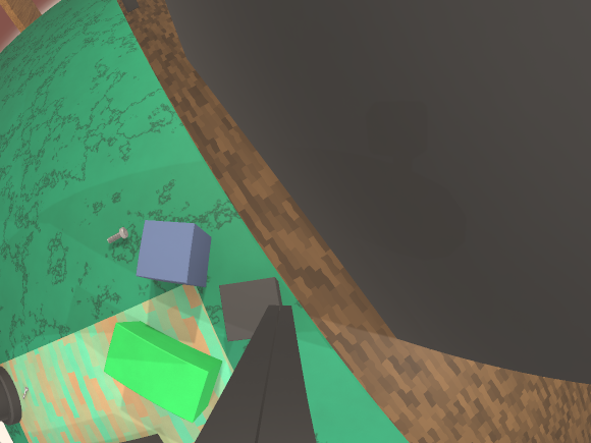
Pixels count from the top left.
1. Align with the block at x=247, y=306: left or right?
Left
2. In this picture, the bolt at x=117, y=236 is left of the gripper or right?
Left
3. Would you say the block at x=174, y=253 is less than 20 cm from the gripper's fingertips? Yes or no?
Yes
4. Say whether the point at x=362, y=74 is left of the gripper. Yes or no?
No
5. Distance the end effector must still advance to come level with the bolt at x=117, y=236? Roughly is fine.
0.11 m
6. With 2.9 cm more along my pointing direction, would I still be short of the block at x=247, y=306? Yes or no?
Yes
